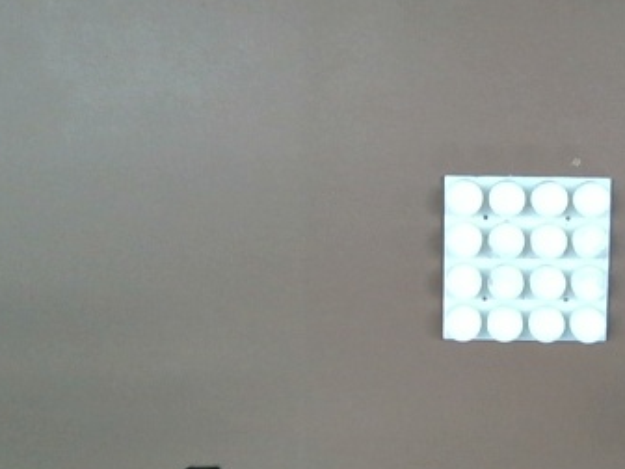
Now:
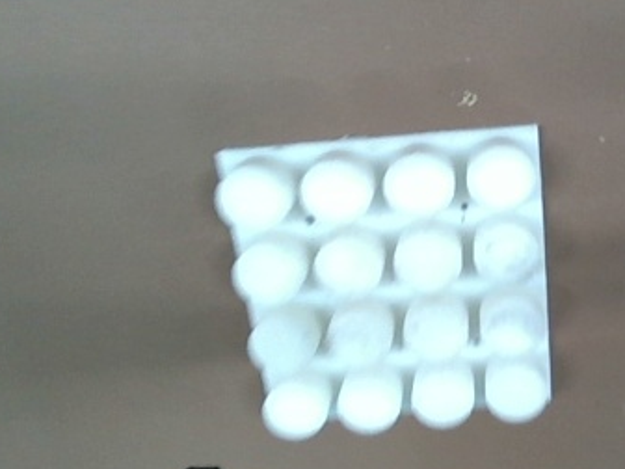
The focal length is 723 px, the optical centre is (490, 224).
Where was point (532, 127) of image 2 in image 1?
[608, 179]
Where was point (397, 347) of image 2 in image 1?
[525, 290]
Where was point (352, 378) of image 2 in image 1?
[496, 309]
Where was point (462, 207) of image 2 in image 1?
[566, 218]
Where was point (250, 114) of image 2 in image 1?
[464, 158]
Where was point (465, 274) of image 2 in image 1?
[567, 252]
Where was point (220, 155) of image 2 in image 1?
[446, 177]
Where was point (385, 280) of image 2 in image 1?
[525, 250]
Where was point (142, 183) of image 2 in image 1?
[401, 188]
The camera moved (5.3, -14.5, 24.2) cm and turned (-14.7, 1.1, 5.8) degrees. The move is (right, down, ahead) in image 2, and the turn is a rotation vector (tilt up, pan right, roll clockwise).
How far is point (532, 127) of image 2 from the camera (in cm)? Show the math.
In image 1: (608, 179)
Lens distortion: small
With the camera's turn undone = (608, 179) rotated by (14.7, -1.1, -5.8) degrees = (584, -26)
Shift in y = -26 - 127 = -153 px
Pixels from centre = -26 - 224 = -250 px
Depth = (focal length * move down - pixels from centre * move ahead) / shift = (723 * (-14.5) - (-250) * 24.2) / (-153) = (-10483.5 - (-6050)) / (-153) = -4433.5 / (-153) = 29.0 cm
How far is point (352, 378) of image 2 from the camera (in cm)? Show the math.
In image 1: (496, 309)
Lens distortion: small
With the camera's turn undone = (496, 309) rotated by (14.7, -1.1, -5.8) degrees = (481, 122)
Shift in y = 122 - 378 = -256 px
Pixels from centre = 122 - 224 = -102 px
Depth = (focal length * move down - pixels from centre * move ahead) / shift = (723 * (-14.5) - (-102) * 24.2) / (-256) = (-10483.5 - (-2468.4)) / (-256) = -8015.1 / (-256) = 31.3 cm
